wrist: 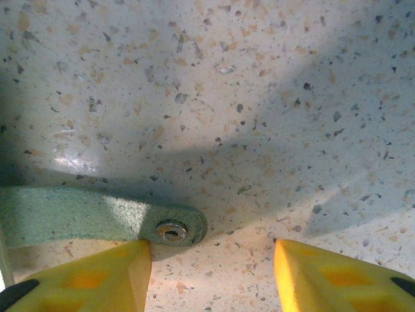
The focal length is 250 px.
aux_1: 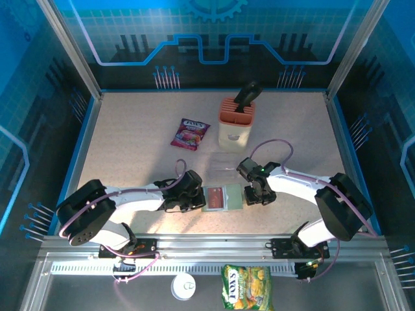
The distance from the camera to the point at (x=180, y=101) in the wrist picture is 7.5 cm.
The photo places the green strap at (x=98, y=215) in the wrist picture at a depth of 8.5 cm.
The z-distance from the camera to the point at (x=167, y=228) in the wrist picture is 8.7 cm.
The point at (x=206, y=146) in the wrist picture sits 8.1 cm from the camera.
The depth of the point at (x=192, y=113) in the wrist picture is 7.7 cm.
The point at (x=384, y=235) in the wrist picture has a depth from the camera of 9.9 cm.
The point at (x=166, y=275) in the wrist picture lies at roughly 9.9 cm from the camera.
